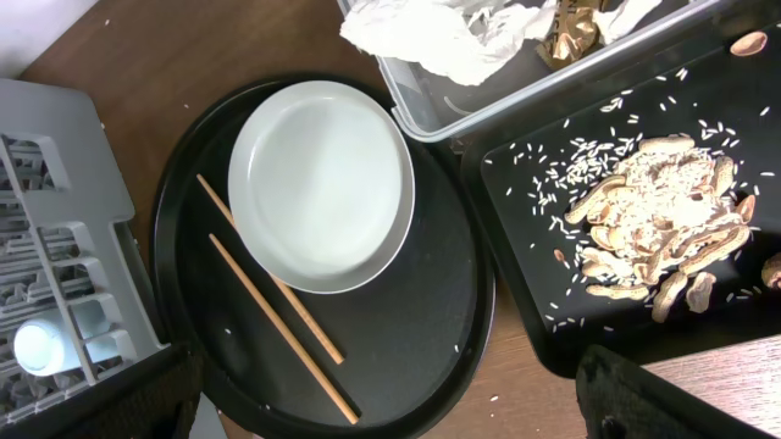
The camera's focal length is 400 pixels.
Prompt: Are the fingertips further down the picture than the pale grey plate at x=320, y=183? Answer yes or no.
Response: Yes.

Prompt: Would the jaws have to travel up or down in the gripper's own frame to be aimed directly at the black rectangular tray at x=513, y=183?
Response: Down.

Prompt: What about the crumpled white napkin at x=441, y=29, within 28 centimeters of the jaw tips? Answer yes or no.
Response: Yes.

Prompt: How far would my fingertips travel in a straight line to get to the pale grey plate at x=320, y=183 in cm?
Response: 28.8 centimeters.

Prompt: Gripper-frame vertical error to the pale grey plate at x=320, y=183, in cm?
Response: Down by 5.2 centimeters.

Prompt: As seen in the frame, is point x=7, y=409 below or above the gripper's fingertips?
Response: Below.

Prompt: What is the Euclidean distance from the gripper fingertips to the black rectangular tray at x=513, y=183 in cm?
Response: 24.8 centimeters.

